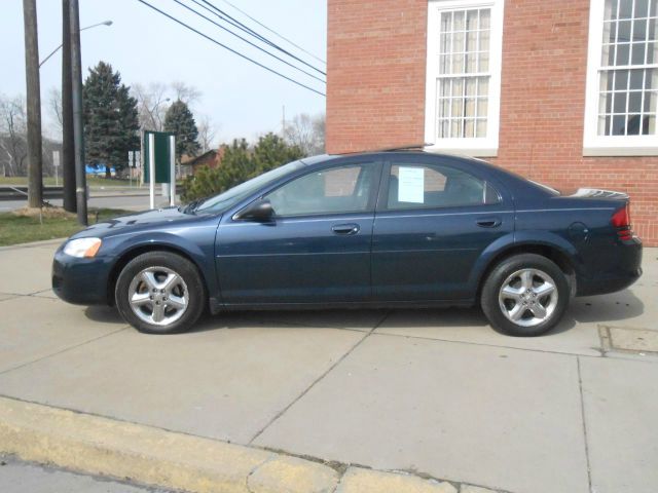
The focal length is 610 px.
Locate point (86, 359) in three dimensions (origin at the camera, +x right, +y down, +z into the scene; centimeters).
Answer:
(-186, 87, 470)

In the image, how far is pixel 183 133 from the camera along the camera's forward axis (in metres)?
75.0

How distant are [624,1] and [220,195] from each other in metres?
7.25

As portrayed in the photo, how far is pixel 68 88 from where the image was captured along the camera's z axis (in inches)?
682

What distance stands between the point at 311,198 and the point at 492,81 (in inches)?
233

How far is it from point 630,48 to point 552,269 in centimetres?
602

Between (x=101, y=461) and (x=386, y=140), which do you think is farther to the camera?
(x=386, y=140)

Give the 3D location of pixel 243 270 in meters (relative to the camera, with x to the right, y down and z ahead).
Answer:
(-0.71, 0.20, 5.09)

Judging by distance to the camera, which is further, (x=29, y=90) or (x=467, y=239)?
(x=29, y=90)

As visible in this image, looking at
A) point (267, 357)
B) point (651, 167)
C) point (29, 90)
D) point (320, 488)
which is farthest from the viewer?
point (29, 90)

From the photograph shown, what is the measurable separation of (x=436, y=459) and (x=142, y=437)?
164 cm

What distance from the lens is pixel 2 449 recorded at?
3.61 m

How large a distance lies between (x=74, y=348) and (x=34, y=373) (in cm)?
55

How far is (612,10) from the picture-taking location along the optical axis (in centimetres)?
934

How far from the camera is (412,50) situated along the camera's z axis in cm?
1021

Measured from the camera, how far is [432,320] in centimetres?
568

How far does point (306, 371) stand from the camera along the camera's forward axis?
4426 mm

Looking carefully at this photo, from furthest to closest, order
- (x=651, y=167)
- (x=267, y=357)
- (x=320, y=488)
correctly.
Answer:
(x=651, y=167)
(x=267, y=357)
(x=320, y=488)

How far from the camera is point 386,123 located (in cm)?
1052

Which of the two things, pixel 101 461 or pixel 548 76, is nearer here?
pixel 101 461

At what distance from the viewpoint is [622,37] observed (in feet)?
30.7

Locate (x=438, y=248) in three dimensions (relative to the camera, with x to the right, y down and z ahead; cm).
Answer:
(91, 1, 507)

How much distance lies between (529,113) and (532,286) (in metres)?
5.44
